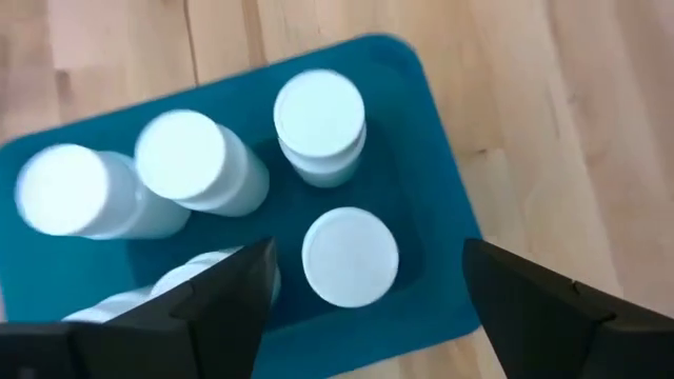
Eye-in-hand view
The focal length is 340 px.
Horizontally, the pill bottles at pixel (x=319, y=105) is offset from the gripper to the left.
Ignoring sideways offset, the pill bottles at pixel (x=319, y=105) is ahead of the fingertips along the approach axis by 1.6 in.
